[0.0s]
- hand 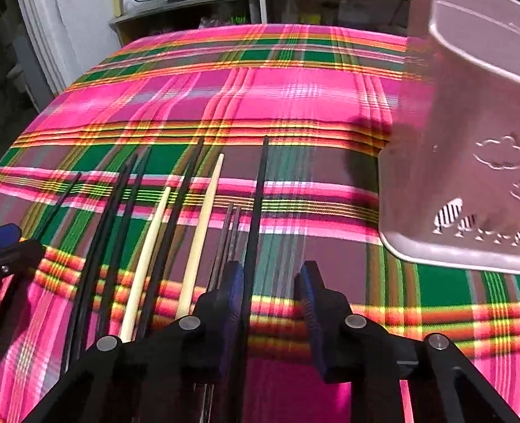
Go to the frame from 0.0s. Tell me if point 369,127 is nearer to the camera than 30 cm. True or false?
True
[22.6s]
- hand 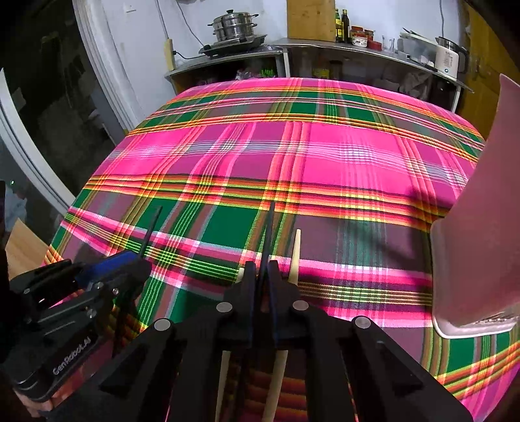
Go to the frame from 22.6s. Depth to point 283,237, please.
14.0 cm
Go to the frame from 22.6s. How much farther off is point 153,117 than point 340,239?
20.8 cm
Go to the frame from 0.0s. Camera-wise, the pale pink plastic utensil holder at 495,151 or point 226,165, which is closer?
The pale pink plastic utensil holder at 495,151
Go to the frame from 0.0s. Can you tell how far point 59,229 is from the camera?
17.3 cm
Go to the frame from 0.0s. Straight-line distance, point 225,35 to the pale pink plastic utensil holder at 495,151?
46.2 cm
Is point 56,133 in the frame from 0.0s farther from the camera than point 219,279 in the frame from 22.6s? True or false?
True
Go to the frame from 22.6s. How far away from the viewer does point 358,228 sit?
13.3 cm
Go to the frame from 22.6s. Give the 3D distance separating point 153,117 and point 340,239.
41.3 cm
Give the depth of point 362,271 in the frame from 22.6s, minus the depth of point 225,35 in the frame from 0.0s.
-29.2 cm
